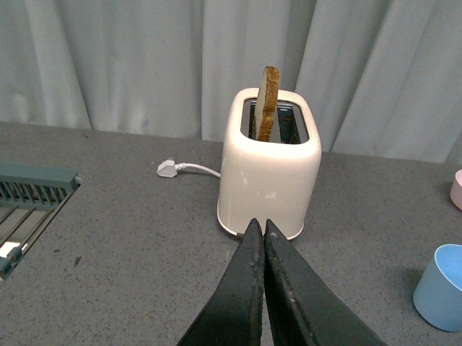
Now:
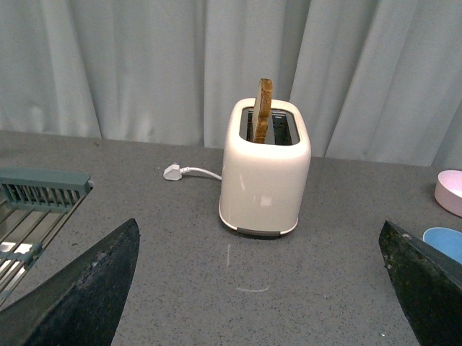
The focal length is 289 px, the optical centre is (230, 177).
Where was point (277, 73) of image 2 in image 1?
[282, 61]
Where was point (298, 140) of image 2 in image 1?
[307, 138]
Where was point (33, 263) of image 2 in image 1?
[10, 272]
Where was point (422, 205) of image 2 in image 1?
[437, 207]
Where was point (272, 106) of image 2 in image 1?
[278, 98]
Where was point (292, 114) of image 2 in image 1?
[300, 107]
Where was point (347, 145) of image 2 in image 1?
[356, 139]
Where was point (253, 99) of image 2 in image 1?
[256, 89]
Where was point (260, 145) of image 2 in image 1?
[264, 144]
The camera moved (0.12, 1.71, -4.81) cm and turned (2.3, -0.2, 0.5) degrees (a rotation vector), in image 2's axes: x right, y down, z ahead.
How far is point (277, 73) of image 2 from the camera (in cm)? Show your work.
In image 1: (282, 61)
Lens distortion: small
Without the rotation = (282, 61) rotated by (-2.3, 0.2, -0.5) degrees = (281, 74)
Disparity in x = 281 - 277 = 4 px, too small to triangulate
Depth ≈ 62.1 cm
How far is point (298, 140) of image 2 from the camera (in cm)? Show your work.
In image 1: (307, 138)
Lens distortion: small
Without the rotation = (307, 138) rotated by (-2.3, 0.2, -0.5) degrees = (307, 149)
Disparity in x = 307 - 298 = 9 px, too small to triangulate
Depth ≈ 42.4 cm
